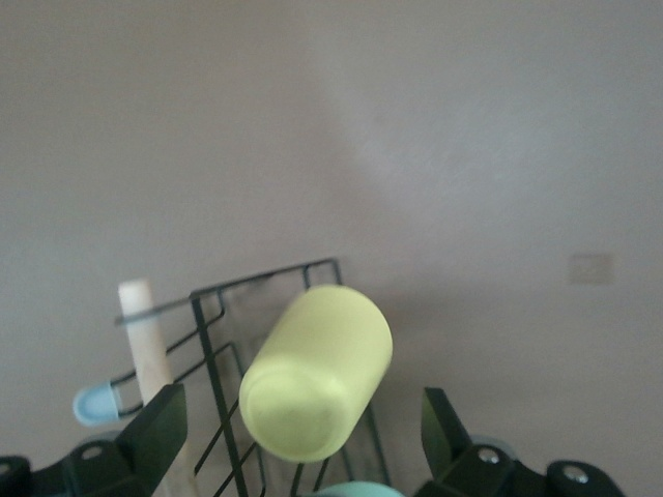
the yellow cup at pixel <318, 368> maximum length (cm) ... 9.2
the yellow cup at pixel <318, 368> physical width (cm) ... 5.6
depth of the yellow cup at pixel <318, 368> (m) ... 0.170
